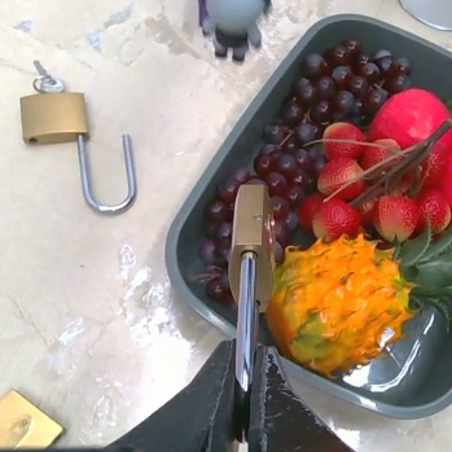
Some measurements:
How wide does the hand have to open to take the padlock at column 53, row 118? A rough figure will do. 6 centimetres
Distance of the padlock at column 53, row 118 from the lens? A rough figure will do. 45 centimetres
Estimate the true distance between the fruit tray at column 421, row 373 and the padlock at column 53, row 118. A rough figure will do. 40 centimetres
